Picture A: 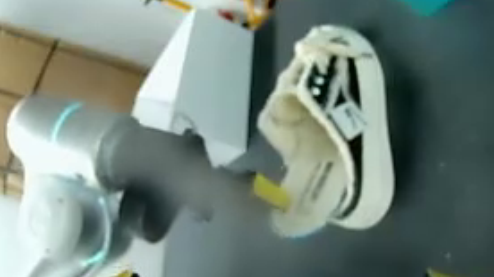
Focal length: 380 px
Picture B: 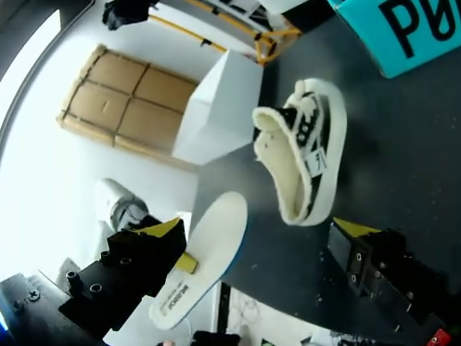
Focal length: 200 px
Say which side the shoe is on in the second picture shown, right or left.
Right
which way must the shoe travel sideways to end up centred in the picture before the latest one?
Left
